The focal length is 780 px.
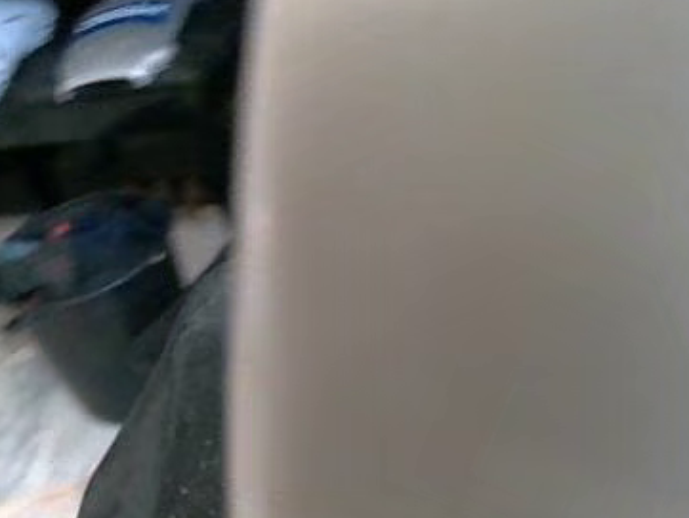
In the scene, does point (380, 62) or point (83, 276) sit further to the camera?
point (83, 276)

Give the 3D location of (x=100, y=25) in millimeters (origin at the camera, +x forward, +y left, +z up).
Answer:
(1074, 339, 323)

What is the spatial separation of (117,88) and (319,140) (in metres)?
1.01

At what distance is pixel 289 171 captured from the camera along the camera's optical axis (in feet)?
0.20

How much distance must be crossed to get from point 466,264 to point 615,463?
1.9 centimetres

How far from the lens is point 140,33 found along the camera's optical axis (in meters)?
1.04

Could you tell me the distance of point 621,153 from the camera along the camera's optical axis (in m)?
0.06

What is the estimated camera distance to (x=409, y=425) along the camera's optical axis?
6.2cm

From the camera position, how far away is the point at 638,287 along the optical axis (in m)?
0.06

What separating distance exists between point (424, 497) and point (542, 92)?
0.106 ft

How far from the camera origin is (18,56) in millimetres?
1133

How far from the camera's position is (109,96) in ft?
3.35

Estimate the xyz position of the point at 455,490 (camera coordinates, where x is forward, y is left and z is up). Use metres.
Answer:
(0.062, -0.009, -0.018)

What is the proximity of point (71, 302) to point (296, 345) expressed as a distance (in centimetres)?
98.7

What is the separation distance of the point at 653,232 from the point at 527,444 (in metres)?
0.02

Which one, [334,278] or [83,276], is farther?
[83,276]

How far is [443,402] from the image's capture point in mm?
61

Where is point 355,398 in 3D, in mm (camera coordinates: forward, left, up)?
(62, -1, -11)

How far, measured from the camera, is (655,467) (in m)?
0.06

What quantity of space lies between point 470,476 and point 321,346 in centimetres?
1.6
